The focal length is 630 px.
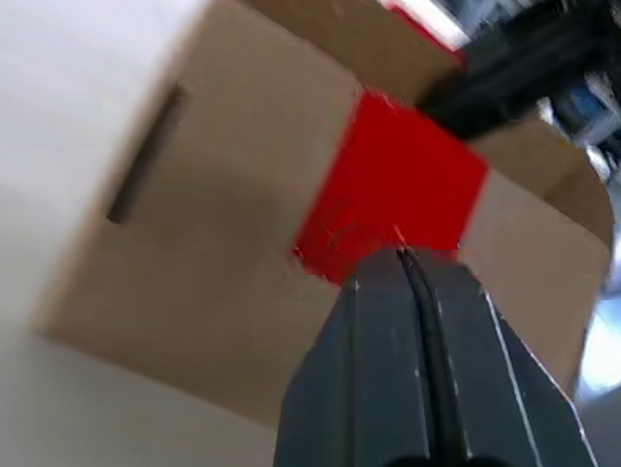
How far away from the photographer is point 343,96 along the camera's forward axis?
140mm

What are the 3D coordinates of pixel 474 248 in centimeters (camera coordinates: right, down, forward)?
(4.2, 0.4, 16.0)

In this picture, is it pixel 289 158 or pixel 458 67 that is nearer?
pixel 289 158

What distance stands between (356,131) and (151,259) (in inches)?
2.13

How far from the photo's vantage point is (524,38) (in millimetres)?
202

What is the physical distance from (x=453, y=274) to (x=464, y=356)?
0.051 ft

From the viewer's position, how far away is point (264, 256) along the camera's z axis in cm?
14.0

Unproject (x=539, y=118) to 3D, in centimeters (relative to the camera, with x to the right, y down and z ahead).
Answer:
(8.0, -4.0, 21.3)

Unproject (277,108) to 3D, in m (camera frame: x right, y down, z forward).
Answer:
(-0.007, -0.027, 0.136)

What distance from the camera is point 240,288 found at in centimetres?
14.2

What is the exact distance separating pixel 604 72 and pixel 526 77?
29 mm

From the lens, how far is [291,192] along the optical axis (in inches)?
5.43

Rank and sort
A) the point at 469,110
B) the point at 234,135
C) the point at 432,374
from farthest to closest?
the point at 469,110 > the point at 234,135 > the point at 432,374

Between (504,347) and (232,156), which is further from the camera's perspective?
(232,156)

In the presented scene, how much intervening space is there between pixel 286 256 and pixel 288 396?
0.08 m

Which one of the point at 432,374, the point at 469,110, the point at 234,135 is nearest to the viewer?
the point at 432,374

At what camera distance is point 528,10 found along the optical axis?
0.21 m

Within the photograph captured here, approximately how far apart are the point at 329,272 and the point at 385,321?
0.07 m

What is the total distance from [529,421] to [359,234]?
86 mm

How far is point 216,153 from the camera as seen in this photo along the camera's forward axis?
0.14 m

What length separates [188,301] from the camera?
5.66 inches

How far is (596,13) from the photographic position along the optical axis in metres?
0.19
